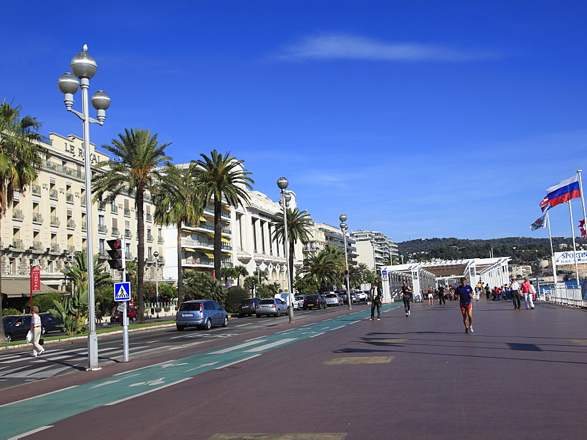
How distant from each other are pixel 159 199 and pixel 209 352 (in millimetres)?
30558

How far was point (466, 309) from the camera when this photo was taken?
58.8 feet

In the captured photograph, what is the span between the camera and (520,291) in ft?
110

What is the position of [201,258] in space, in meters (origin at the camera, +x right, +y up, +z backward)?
(-12.34, -5.20, -79.54)

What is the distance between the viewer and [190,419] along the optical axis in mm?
7770

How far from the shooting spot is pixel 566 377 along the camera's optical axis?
910 cm

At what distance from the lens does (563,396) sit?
7.62 meters

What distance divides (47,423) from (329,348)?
8861mm

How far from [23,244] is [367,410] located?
161 ft

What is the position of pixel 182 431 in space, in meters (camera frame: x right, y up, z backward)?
(-1.33, -2.54, -7.08)

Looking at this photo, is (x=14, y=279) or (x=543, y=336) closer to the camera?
(x=543, y=336)

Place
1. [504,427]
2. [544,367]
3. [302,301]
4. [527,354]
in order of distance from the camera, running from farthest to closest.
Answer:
[302,301] > [527,354] > [544,367] > [504,427]

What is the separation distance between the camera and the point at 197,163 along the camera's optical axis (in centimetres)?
5010

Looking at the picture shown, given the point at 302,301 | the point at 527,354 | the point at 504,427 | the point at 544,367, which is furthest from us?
the point at 302,301

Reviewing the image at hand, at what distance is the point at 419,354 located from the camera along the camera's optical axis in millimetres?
13120

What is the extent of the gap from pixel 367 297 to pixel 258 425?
2798 inches

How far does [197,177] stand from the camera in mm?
50851

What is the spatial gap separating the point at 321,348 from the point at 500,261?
2324 inches

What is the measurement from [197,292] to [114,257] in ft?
125

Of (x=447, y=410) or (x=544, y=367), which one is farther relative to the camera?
(x=544, y=367)

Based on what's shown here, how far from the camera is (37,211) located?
53.0 m

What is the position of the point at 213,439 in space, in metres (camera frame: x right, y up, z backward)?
(-0.89, -2.44, -6.56)

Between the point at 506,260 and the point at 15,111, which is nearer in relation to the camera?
the point at 15,111
